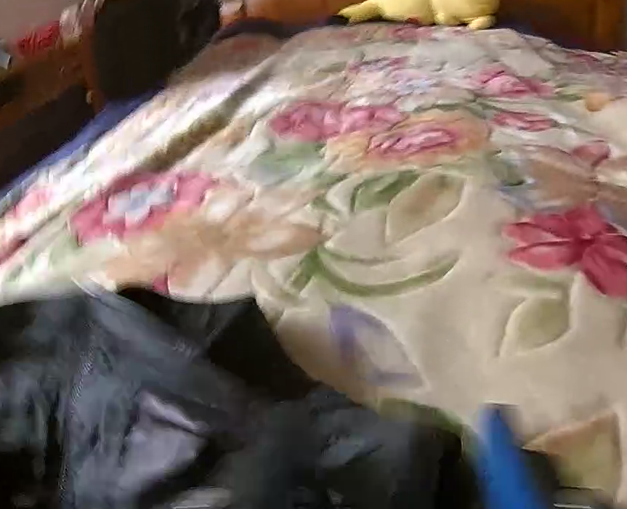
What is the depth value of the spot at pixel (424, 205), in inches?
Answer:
18.3 in
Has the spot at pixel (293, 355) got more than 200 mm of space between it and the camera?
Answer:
yes
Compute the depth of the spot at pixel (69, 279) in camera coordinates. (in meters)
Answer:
0.462 m
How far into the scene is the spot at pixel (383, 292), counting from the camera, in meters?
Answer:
0.365 m
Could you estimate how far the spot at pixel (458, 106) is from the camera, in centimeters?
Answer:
72.2 cm
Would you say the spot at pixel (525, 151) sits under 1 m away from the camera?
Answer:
yes
